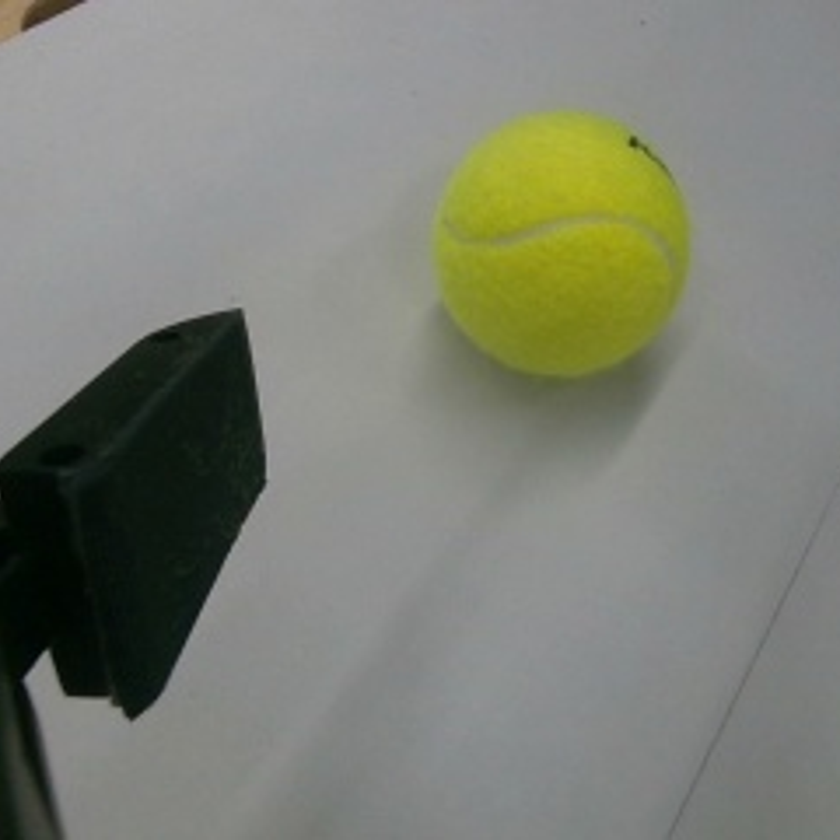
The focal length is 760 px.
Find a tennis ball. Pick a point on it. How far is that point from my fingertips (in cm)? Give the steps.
Where the fingertips would meet: at (547, 387), depth ≈ 10.8 cm
Tennis ball: at (561, 225), depth ≈ 16.9 cm
Ahead = object depth - fingertip depth = 16.9 - 10.8 = 6.1 cm
Right of the fingertips ≈ 0.6 cm
Down from the fingertips ≈ -3.9 cm
Total distance = √(ahead² + right² + down²) = √(6.1² + 0.6² + (-3.9)²) = 7.3 cm
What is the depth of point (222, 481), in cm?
9.2
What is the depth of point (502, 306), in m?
0.178
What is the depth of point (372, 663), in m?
0.172
